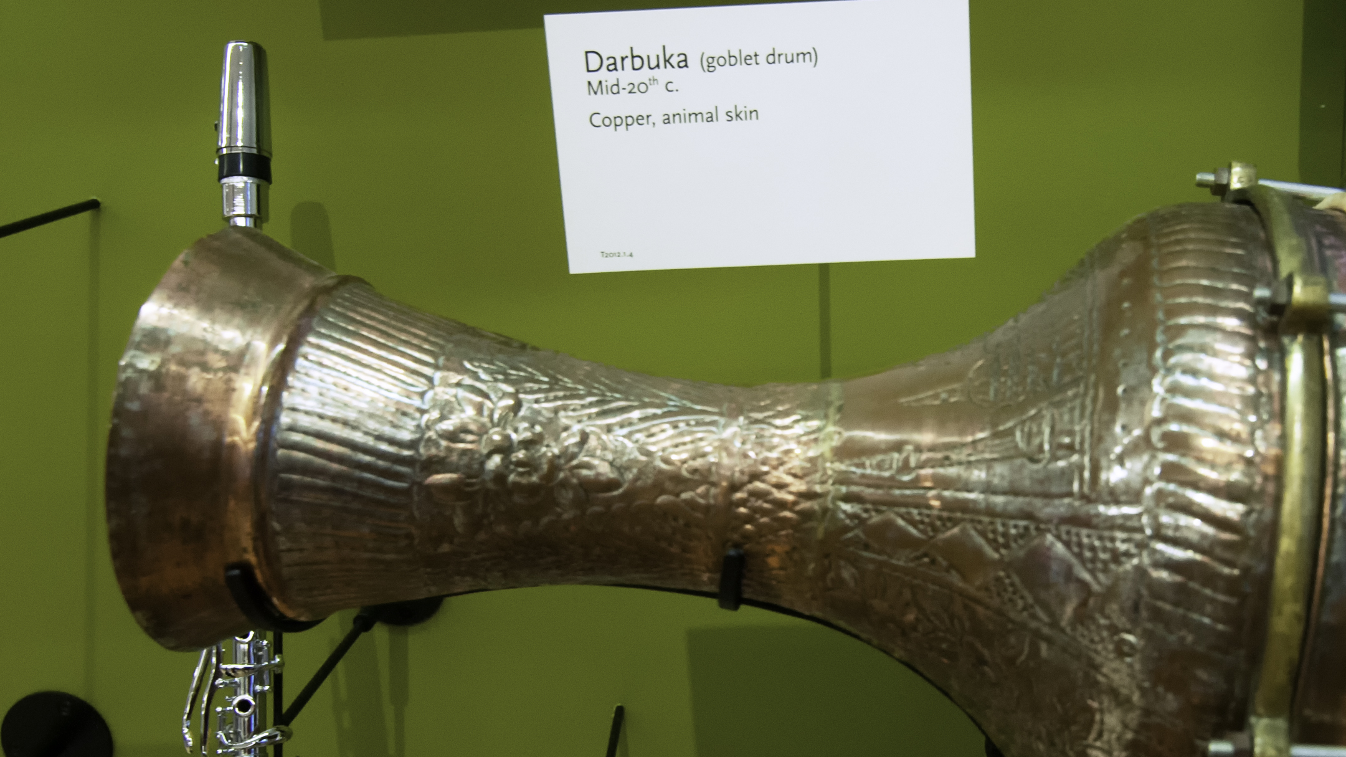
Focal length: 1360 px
Query: I'm curious how long the museum label card at x=764, y=132 is.
Result: 0.19 meters.
Query: I want to know how far the museum label card at x=764, y=132 is from the camera.
Result: About 0.63 meters.
Query: Report the point-to-point distance between the metal rod through drum rim at x=1314, y=756 and the goblet drum body at x=830, y=496.
Result: Estimated: 0.17 meters.
Query: Find the distance between the metal rod through drum rim at x=1314, y=756 and the camera.
Result: Around 0.41 meters.
Query: Please report the distance between the lens and the goblet drum body.
Result: Roughly 0.47 meters.
